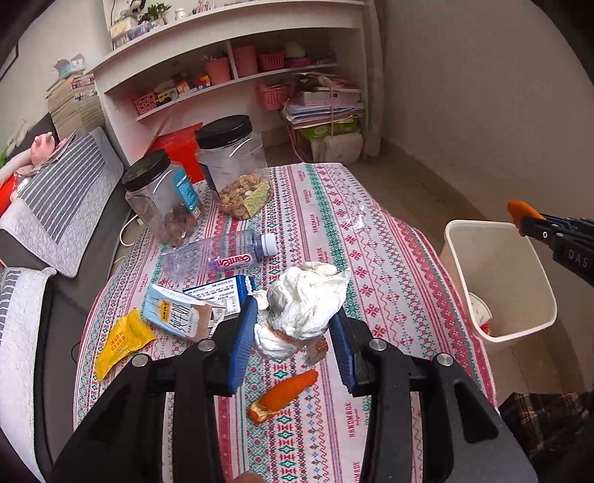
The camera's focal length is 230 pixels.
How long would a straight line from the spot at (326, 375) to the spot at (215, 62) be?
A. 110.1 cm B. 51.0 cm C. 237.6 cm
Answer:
A
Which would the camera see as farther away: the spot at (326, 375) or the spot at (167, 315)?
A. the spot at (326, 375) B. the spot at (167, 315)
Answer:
B
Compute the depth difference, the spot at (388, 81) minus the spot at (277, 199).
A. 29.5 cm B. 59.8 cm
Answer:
A
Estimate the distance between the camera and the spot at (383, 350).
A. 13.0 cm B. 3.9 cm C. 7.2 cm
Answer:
C
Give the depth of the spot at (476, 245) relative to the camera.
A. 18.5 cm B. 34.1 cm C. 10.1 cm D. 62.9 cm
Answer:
B
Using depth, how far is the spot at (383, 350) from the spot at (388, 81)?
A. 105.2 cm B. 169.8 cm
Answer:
A
